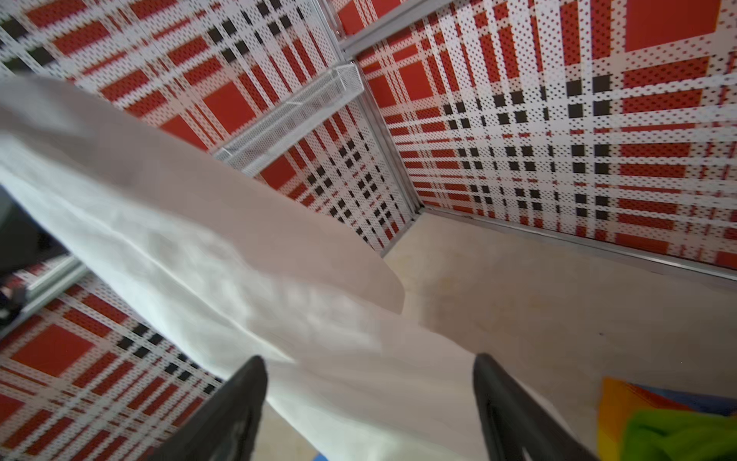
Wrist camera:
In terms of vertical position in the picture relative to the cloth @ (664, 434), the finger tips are further up.
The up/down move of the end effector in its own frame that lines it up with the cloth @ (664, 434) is 19.2 cm down.
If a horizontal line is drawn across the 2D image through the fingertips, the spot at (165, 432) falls below it.
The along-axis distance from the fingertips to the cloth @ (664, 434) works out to 7.1 cm.
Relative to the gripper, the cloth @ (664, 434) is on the right.
